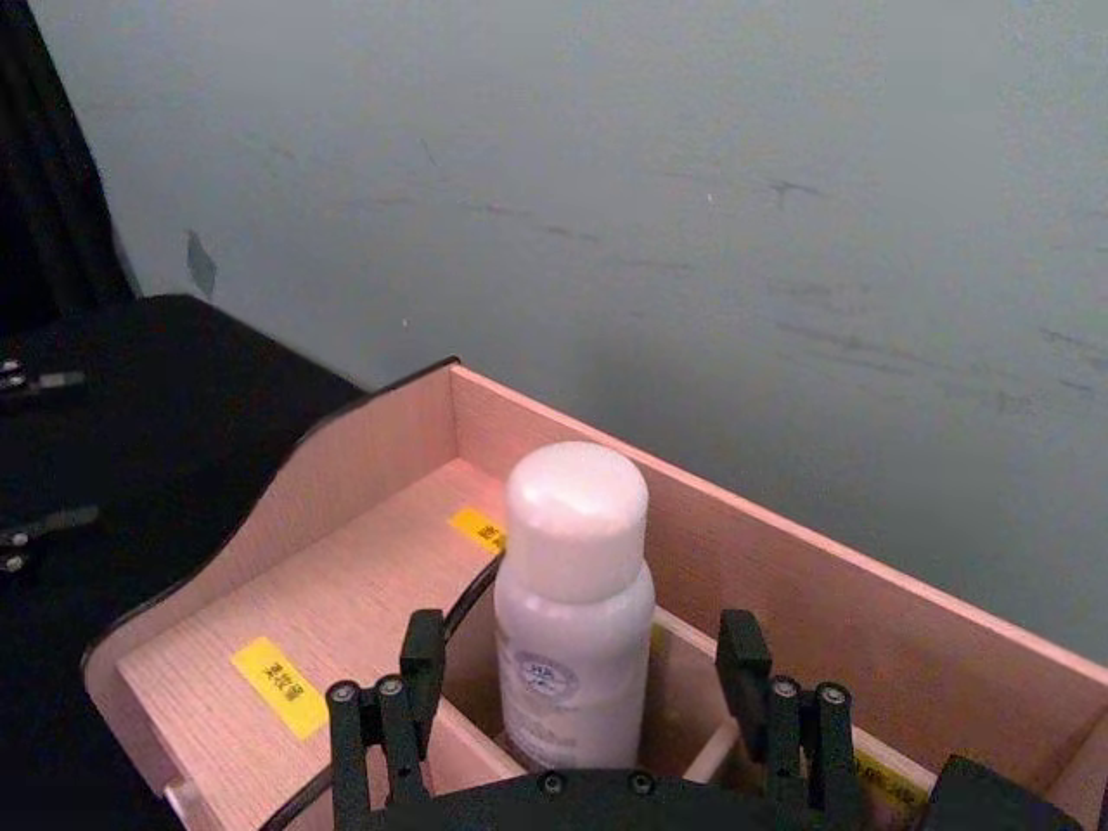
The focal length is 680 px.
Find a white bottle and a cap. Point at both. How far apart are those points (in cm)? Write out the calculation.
White bottle: at (575, 587), depth: about 16.3 cm
Cap: at (575, 492), depth: about 15.9 cm
Offset in the image plane: about 2.3 cm
Depth offset = 16.3 - 15.9 = 0.4 cm
Total distance = sqrt(offset in the image plane^2 + depth offset^2) = sqrt(2.3^2 + 0.4^2) = 2.3 cm
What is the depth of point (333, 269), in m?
0.539
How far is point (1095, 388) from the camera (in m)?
0.238
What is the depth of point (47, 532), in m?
0.269
